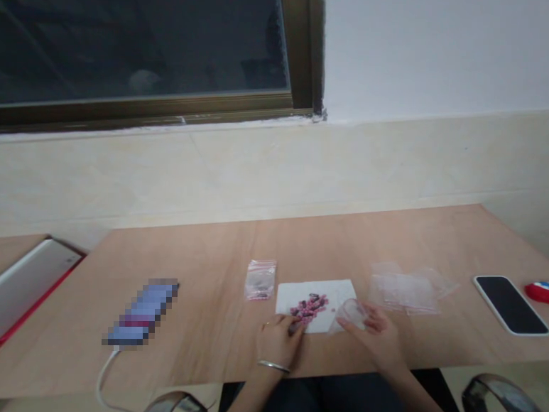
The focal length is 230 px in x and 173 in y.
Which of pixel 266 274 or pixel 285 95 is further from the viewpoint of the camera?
pixel 266 274

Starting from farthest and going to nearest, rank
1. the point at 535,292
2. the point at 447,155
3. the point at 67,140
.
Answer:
1. the point at 67,140
2. the point at 447,155
3. the point at 535,292

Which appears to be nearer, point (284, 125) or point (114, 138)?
point (284, 125)

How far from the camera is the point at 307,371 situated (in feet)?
1.235

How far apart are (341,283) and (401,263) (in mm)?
163

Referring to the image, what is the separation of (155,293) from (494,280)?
75.4cm

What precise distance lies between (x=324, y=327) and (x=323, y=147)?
1.712 ft

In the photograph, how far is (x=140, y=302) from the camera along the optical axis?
1.774 ft

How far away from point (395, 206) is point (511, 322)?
440 millimetres

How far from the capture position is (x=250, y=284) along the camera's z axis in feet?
1.788

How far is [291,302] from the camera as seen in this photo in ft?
1.594

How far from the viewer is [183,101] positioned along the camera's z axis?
527 millimetres

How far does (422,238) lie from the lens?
58.3 cm

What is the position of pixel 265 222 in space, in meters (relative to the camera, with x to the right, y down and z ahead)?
(-0.025, 0.074, 0.777)

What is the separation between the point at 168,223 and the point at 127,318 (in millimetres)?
367

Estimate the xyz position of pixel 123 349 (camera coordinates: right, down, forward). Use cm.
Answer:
(-28.9, 37.0, 47.3)

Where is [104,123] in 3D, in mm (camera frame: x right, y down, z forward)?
(-354, -230, 574)

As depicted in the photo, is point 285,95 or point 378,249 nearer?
point 285,95

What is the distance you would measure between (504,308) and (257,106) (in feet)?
2.434

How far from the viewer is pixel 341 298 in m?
0.474

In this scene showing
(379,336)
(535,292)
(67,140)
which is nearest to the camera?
(379,336)

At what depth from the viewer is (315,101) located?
501 millimetres

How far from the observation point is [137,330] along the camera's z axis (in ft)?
1.617
